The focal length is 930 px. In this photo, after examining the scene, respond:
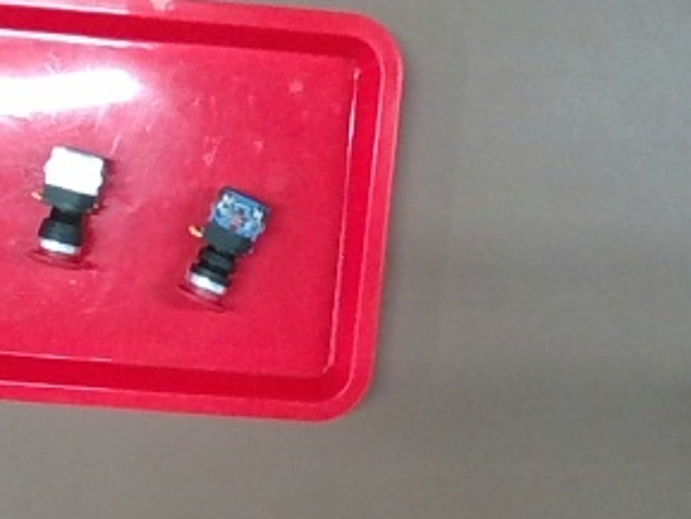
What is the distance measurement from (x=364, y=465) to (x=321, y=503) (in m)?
0.04

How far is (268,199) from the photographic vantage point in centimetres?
62.7

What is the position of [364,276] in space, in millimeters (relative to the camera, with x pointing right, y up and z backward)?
(11, -12, -618)

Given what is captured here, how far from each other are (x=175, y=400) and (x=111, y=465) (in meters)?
0.08

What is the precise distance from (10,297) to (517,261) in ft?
1.14

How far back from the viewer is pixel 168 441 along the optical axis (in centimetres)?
63.6

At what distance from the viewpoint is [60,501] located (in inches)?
24.79

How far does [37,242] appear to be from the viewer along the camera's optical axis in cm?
60.8

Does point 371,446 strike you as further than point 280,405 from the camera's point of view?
Yes

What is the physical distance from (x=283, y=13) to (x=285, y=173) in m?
0.10

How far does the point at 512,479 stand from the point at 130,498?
0.28 meters

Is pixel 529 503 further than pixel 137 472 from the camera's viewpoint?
Yes

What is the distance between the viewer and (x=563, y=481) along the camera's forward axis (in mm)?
682

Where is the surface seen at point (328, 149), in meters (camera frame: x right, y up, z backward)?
(-0.013, 0.073, -0.629)

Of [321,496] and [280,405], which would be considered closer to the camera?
[280,405]

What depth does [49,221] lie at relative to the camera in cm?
58.0

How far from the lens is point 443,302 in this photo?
2.145 ft

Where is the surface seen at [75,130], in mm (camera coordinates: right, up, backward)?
(-179, 85, -603)

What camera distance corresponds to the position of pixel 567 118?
0.65 meters

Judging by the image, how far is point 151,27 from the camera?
1.926 ft

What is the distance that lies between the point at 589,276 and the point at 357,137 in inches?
7.51
